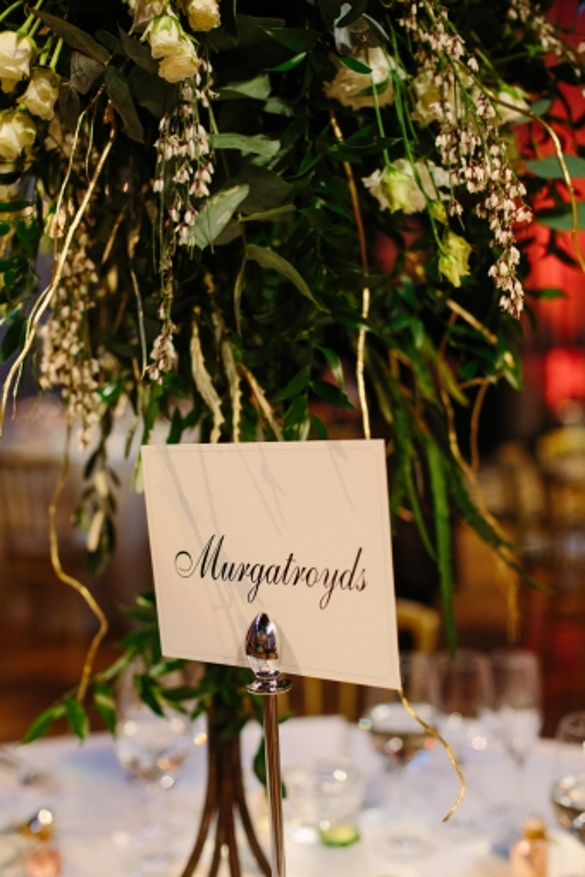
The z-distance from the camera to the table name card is 35 inches.
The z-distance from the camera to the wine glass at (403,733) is 49 inches.
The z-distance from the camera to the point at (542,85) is 41 inches.
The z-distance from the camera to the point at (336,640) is 34 inches.
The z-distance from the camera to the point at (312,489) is 34 inches.
